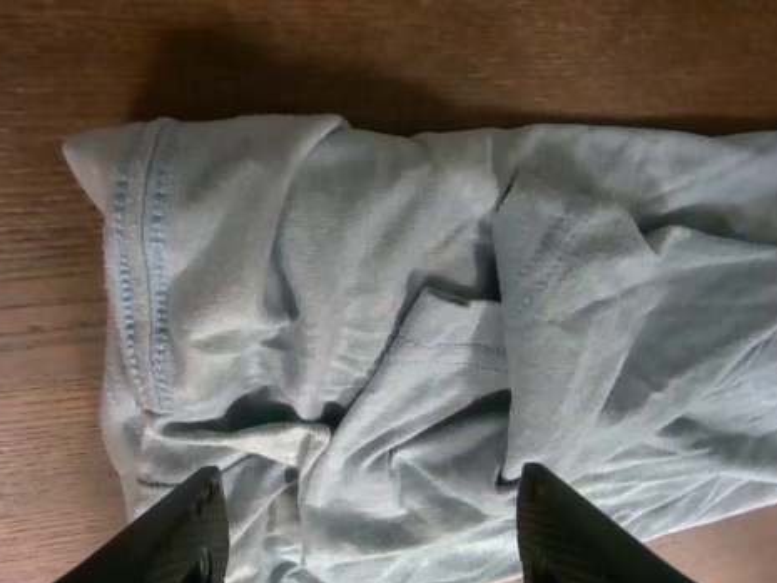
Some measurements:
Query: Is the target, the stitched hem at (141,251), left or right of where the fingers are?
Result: Left
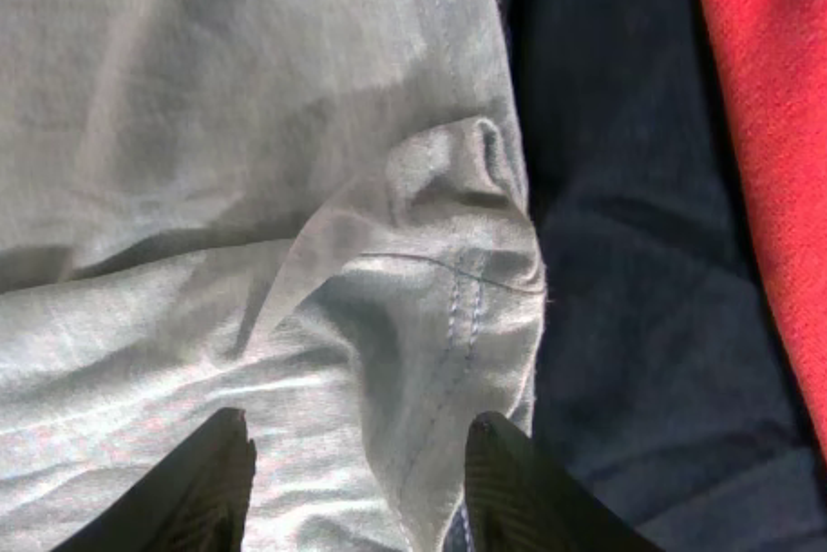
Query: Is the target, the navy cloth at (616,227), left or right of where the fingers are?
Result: Right
